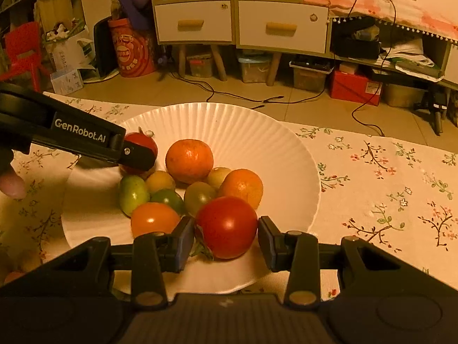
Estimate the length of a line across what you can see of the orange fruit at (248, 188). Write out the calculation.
True size ≈ 3.0 cm
Edge pixels: (224, 180), (263, 193)
Size in the image = √((263 − 224)² + (193 − 180)²) = 41 px
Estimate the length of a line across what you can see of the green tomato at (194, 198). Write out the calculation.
True size ≈ 2.6 cm
Edge pixels: (185, 207), (209, 185)
Size in the image = √((209 − 185)² + (207 − 185)²) = 33 px
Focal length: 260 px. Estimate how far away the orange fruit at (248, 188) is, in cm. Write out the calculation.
Depth = focal length × true size ÷ size in the image = 260 × 3.0 ÷ 41 = 19.0 cm
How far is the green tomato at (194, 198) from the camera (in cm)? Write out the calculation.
Depth = focal length × true size ÷ size in the image = 260 × 2.6 ÷ 33 = 20.5 cm
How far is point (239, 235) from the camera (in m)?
0.14
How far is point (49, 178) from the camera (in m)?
0.26
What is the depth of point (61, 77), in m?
1.21
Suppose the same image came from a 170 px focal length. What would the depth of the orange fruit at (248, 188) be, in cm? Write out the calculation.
Depth = focal length × true size ÷ size in the image = 170 × 3.0 ÷ 41 = 12.4 cm
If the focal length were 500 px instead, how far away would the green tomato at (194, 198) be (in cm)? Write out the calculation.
Depth = focal length × true size ÷ size in the image = 500 × 2.6 ÷ 33 = 39.4 cm
